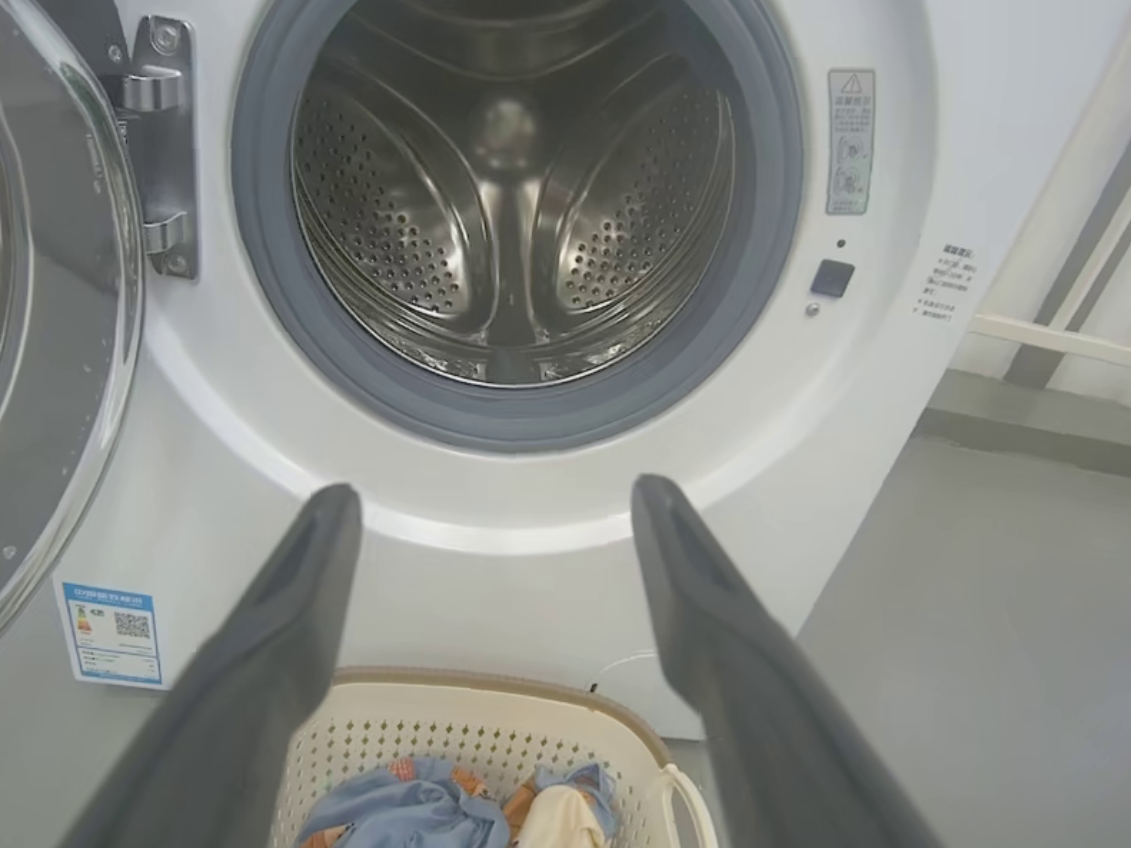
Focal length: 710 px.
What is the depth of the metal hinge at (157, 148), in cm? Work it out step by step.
Real span ~ 13.7 cm
Opposite edges: (153, 16), (162, 273)
Apparent span = sqrt((162 - 153)**2 + (273 - 16)**2) = 257 px
Depth = focal length * real span / apparent span = 710 * 13.7 / 257 = 37.8 cm
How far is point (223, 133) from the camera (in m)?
0.387
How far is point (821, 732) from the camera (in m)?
0.064
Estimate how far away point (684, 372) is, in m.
0.474
